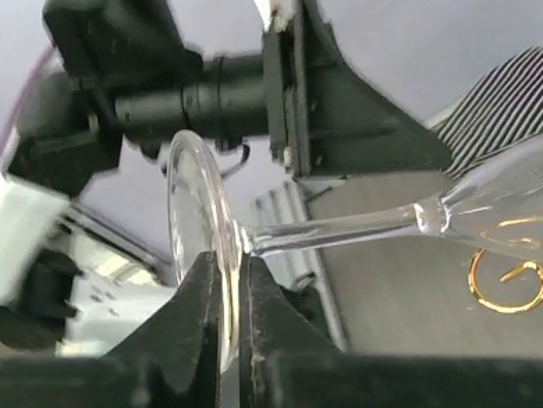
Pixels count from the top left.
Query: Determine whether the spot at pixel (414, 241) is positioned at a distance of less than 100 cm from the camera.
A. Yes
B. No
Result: A
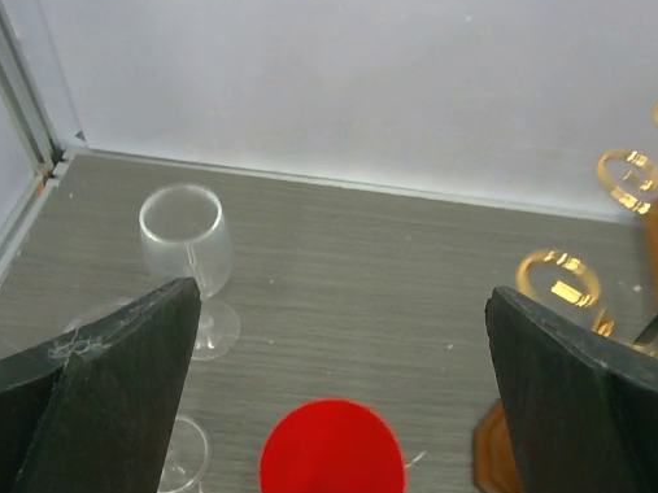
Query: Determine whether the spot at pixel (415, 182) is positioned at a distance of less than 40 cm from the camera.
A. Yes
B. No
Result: B
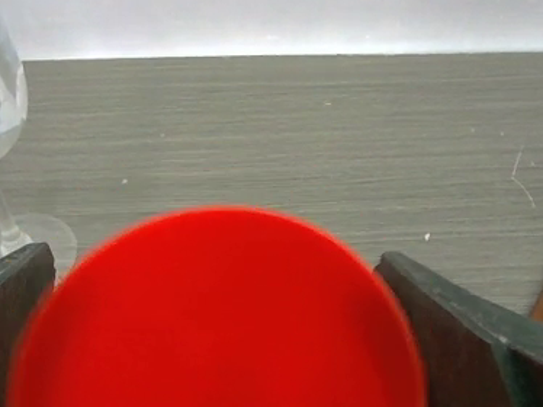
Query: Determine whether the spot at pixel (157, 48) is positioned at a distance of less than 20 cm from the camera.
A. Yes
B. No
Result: B
